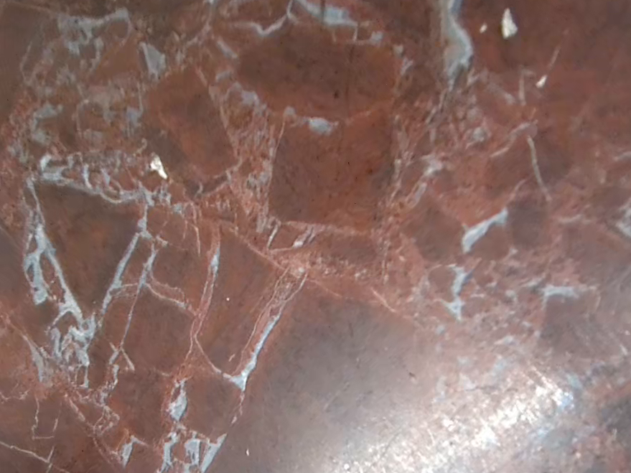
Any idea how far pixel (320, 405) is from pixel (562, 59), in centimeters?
12.2 centimeters
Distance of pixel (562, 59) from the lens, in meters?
0.137 meters
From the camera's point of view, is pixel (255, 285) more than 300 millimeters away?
no
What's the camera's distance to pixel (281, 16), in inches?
5.6 inches
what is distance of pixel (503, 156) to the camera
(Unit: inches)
5.7 inches
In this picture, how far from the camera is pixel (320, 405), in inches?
6.8 inches
